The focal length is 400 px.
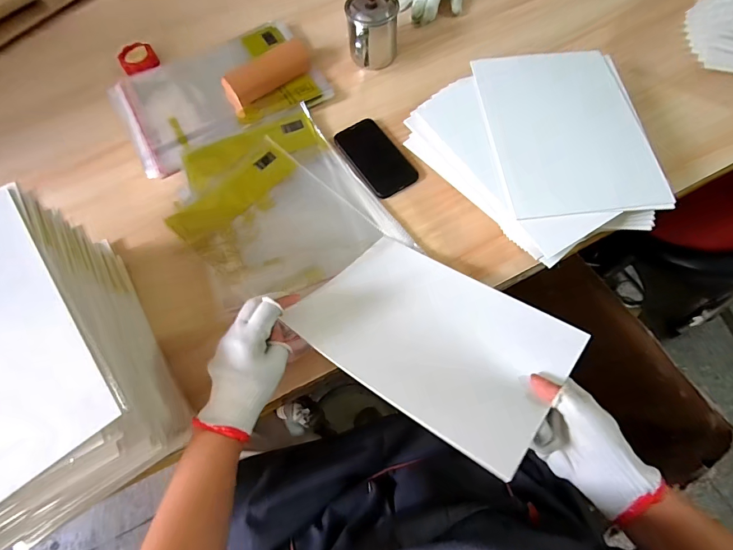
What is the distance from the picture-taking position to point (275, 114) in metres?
0.680

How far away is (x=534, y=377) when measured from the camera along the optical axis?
1.339ft

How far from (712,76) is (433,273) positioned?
607 mm

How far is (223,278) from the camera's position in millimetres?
558

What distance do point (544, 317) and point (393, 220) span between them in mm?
249

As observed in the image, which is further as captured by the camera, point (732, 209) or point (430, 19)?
point (732, 209)

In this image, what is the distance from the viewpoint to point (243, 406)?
0.393 meters

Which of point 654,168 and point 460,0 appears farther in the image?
point 460,0

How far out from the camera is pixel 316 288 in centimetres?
52.6

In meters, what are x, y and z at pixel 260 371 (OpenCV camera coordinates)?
(-0.109, 0.100, 0.408)

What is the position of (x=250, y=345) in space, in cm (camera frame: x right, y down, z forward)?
(-11.7, 7.1, 40.0)

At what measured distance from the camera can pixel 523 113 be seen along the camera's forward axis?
1.938 feet

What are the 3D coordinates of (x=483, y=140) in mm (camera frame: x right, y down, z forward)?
(165, -191, 562)

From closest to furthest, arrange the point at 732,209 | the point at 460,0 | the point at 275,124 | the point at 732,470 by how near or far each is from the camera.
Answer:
1. the point at 275,124
2. the point at 460,0
3. the point at 732,209
4. the point at 732,470

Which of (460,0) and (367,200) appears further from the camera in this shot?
(460,0)

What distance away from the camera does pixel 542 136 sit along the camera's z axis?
587 mm

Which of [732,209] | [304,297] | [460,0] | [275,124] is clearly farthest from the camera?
[732,209]

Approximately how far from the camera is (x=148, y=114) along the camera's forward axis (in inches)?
26.68

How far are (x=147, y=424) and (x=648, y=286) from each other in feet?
5.102

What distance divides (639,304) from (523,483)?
4.137 ft

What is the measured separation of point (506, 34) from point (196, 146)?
0.682 meters

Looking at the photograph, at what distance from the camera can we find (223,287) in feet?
1.813

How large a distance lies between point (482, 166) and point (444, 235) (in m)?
0.109
